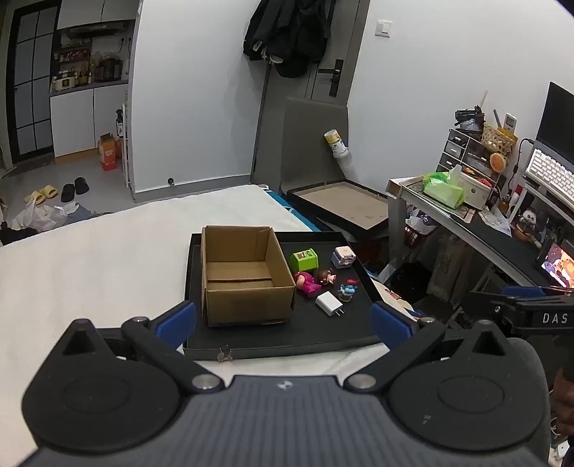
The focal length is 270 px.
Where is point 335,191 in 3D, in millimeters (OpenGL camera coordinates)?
(233, 221, -1172)

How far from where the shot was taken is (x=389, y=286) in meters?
1.014

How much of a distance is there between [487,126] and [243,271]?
0.842 m

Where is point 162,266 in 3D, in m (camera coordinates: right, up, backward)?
(-0.285, -0.059, -0.588)

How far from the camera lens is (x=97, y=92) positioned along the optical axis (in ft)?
6.038

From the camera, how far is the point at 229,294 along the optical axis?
421mm

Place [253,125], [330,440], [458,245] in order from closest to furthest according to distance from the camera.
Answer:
1. [330,440]
2. [458,245]
3. [253,125]

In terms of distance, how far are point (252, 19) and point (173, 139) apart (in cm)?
96.5

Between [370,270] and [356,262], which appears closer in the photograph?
[356,262]

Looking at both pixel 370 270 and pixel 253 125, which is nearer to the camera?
pixel 370 270

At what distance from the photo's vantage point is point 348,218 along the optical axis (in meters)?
0.950

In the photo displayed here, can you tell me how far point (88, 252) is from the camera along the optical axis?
570mm

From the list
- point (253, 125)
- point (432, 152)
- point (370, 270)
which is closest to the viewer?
point (432, 152)

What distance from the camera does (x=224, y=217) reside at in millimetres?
799

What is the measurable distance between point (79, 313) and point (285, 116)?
3.252 feet

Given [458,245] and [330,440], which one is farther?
[458,245]

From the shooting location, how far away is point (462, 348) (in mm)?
65

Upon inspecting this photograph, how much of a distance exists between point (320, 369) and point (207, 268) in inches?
12.86

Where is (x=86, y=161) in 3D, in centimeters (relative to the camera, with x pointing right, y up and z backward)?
(-194.2, 78.7, -203.6)

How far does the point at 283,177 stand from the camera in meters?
1.107

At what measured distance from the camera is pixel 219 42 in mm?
1335

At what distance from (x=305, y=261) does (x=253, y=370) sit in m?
0.282

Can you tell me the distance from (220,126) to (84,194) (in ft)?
3.783
